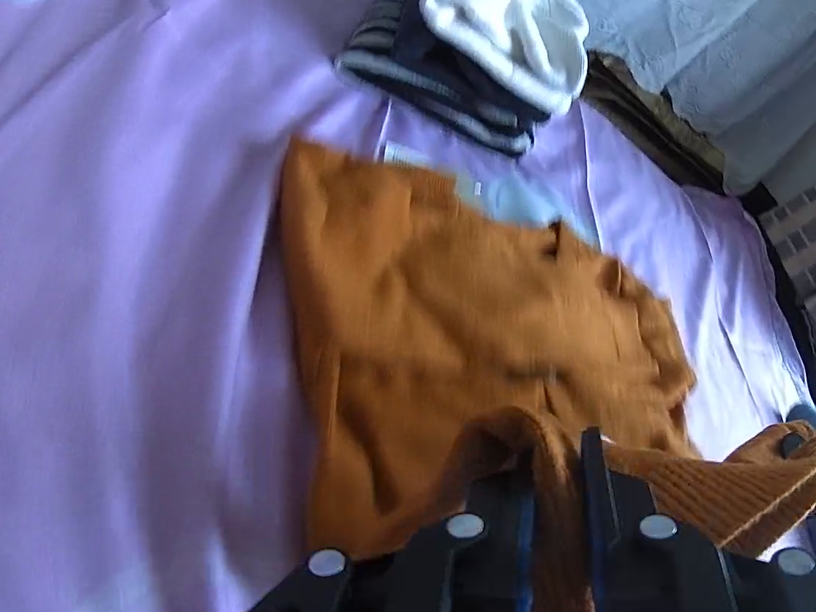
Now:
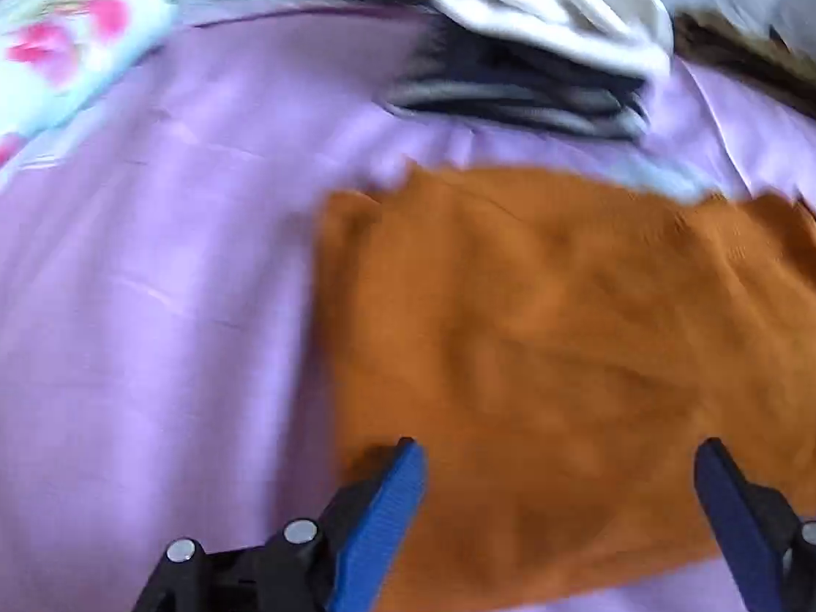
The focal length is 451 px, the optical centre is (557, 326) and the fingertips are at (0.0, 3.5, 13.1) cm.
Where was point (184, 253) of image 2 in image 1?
[164, 147]
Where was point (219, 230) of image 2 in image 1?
[193, 133]
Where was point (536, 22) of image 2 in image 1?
[486, 43]
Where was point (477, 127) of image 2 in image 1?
[401, 109]
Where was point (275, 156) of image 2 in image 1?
[244, 79]
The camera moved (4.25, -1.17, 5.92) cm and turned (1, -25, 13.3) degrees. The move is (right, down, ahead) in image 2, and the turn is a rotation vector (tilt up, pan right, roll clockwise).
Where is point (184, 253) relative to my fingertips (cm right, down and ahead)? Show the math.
Match in image 1: (164, 147)
Lens distortion: too large to triangulate
Depth by eye ≈ 14.5 cm
Right of the camera ≈ -16.3 cm
Down from the camera ≈ -3.2 cm
From the fingertips = (right, down, depth) - fingertips = (-16.3, -3.2, 14.5) - (0.0, 3.5, 13.1) = (-16.3, -6.7, 1.4) cm
Would closing now pinch that exact spot? no
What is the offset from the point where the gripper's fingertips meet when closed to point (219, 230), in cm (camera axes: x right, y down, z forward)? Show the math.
Match in image 1: (193, 133)
Lens distortion: too large to triangulate
Depth by eye ≈ 16.4 cm
Right of the camera ≈ -15.9 cm
Down from the camera ≈ -4.5 cm
From the fingertips = (right, down, depth) - fingertips = (-15.9, -4.5, 16.4) - (0.0, 3.5, 13.1) = (-15.9, -8.0, 3.3) cm
Would closing now pinch that exact spot? no
